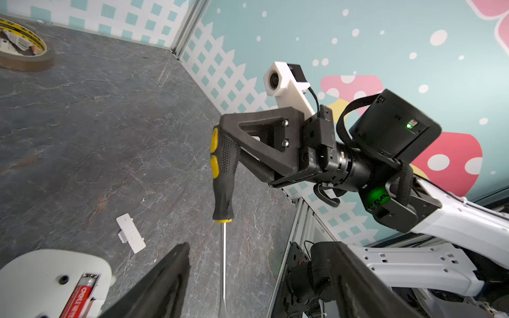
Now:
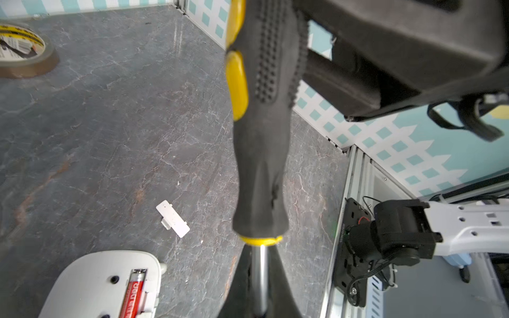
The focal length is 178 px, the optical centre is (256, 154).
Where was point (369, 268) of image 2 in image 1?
[304, 305]
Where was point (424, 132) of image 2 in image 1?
[350, 195]
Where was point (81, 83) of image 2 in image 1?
[70, 89]
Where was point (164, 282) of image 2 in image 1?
[108, 297]
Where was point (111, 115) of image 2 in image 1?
[92, 124]
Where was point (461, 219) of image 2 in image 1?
[366, 258]
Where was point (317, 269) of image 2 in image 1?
[259, 305]
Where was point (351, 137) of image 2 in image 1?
[300, 190]
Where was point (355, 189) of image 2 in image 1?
[299, 235]
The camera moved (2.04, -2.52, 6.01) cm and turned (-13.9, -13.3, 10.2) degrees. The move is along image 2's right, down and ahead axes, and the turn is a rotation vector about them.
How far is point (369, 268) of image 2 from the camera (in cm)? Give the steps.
In image 1: (304, 305)
Lens distortion: small, but non-square pixels can throw off triangulation
Depth by eye ≈ 35.9 cm
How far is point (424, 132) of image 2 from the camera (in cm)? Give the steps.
In image 1: (350, 195)
Lens distortion: small
With the camera's turn undone = (350, 195) rotated by (13.9, 13.3, -10.2) degrees = (412, 130)
Shift in x = 412 - 424 = -12 px
Pixels from centre = 412 - 256 = 156 px
Depth = (focal length · move right - pixels from centre · move ahead) / shift = (178 · 2.04 - 156 · 6.01) / (-12) = (363.12 - 937.56) / (-12) = -574.44 / (-12) = 47.9 cm
